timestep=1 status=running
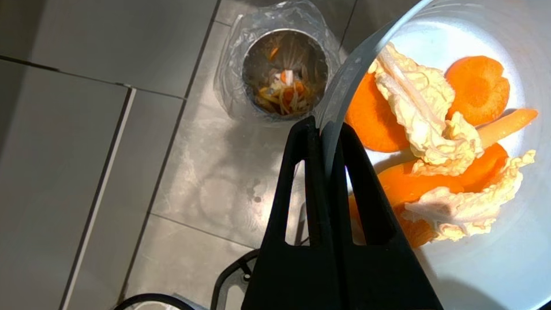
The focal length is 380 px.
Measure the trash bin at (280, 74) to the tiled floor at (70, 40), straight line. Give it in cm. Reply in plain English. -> Approximately 65.3 centimetres.
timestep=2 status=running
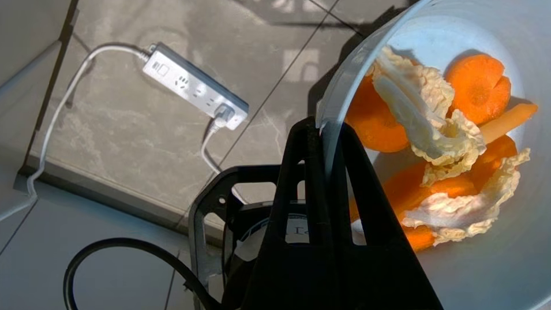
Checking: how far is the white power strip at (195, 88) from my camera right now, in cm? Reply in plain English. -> The depth is 71.2 centimetres.
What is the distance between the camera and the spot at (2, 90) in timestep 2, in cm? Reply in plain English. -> The camera is 45.8 centimetres from the spot at (2, 90) in timestep 2.
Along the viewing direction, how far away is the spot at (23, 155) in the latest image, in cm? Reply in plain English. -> That's 70.5 centimetres.
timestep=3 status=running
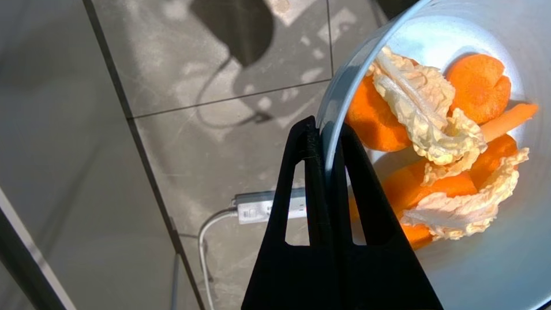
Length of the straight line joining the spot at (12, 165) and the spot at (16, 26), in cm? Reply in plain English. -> I get 12.6 centimetres.
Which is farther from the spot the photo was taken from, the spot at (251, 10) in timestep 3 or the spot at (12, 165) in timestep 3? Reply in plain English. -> The more distant is the spot at (251, 10) in timestep 3.
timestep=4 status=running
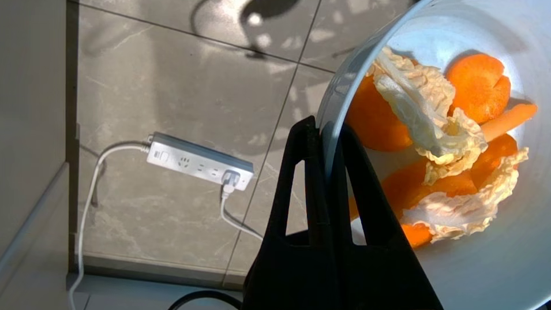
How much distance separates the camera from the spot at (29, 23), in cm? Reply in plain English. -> The depth is 42.2 centimetres.
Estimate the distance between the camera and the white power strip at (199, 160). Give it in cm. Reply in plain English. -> 75.4 centimetres, roughly.
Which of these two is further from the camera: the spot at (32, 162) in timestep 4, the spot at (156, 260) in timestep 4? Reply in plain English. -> It would be the spot at (156, 260) in timestep 4.
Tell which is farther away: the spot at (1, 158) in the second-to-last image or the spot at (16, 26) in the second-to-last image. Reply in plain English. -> The spot at (16, 26) in the second-to-last image, by depth.
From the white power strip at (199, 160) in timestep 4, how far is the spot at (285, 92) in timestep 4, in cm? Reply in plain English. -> I get 21.9 centimetres.
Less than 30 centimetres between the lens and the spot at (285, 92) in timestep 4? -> no
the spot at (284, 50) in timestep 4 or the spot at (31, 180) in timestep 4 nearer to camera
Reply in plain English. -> That's the spot at (31, 180) in timestep 4.
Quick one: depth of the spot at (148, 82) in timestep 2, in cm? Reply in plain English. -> 73.9 centimetres, roughly.
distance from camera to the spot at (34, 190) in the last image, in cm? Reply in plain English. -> Around 54.5 centimetres.
